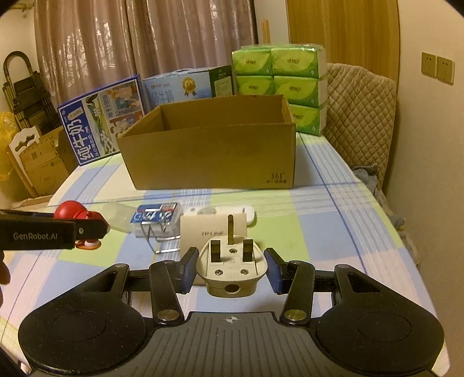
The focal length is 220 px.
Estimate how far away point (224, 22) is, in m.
1.081
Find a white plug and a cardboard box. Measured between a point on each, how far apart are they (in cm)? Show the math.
White plug: pixel (231, 263), depth ≈ 12.6 cm
Cardboard box: pixel (232, 141), depth ≈ 34.3 cm
Offset in the image plane ≈ 13.3 cm
Depth offset = 34.3 - 12.6 = 21.7 cm
Straight-line distance = sqrt(offset in the image plane^2 + depth offset^2) = sqrt(13.3^2 + 21.7^2) = 25.5 cm
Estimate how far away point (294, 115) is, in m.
0.555
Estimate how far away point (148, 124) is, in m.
0.470
